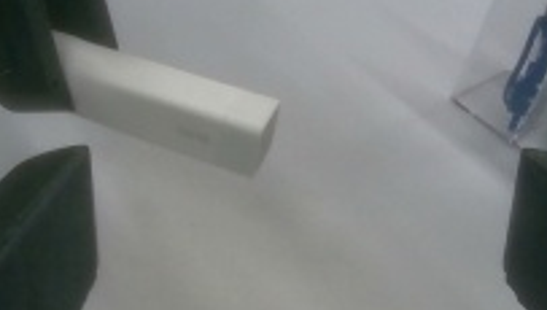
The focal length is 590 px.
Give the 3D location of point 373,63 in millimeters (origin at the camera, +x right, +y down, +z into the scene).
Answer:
(58, -53, 343)

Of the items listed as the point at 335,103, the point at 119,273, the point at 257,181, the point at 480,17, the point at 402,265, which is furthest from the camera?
the point at 480,17

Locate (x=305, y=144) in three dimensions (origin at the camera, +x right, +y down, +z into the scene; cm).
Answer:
(1.5, -0.5, 28.6)

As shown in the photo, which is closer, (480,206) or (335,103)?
(480,206)

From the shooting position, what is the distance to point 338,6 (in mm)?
384

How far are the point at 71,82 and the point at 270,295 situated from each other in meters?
0.11

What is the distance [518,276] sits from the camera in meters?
0.10

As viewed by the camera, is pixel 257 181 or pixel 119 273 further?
pixel 257 181

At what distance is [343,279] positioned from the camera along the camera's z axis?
23.3 centimetres

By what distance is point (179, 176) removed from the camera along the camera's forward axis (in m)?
0.26

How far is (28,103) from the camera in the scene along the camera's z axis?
0.565ft

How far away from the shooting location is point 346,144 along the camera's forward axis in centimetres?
29.0

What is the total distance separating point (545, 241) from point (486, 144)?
226 mm

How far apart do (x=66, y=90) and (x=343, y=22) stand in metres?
0.23

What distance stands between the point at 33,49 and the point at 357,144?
171 mm

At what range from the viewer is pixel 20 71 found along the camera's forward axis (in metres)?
0.17

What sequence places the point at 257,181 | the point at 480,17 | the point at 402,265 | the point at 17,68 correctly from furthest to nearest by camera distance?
the point at 480,17, the point at 257,181, the point at 402,265, the point at 17,68

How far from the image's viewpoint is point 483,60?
0.992ft

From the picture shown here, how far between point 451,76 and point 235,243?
0.594ft

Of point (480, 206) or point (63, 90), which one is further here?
point (480, 206)

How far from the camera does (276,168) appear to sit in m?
0.27

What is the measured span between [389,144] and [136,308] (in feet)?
0.49

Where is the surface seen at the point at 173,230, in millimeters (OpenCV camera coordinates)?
(-40, 30, 237)
